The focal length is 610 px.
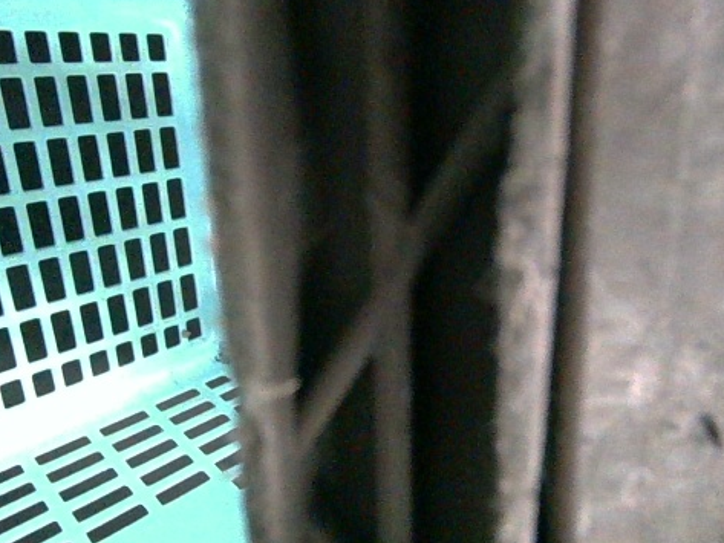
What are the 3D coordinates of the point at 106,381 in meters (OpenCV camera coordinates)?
(-0.133, 0.058, 0.328)

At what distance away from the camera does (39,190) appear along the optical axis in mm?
281

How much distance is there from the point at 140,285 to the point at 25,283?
0.183 ft

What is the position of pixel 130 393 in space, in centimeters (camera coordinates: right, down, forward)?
(-12.4, 6.6, 33.8)

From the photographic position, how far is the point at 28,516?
272mm

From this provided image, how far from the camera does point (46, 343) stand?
0.30m

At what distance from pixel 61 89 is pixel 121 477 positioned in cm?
17.8

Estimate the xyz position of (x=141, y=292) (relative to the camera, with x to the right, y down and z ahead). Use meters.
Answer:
(-0.116, 0.011, 0.331)

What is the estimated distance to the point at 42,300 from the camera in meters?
0.29

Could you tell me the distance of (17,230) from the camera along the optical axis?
0.28 meters

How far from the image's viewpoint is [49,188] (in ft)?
0.93

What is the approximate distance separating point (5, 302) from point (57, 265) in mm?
27

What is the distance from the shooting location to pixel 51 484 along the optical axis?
11.37 inches

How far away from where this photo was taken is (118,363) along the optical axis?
332 mm

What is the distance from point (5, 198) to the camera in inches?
10.69
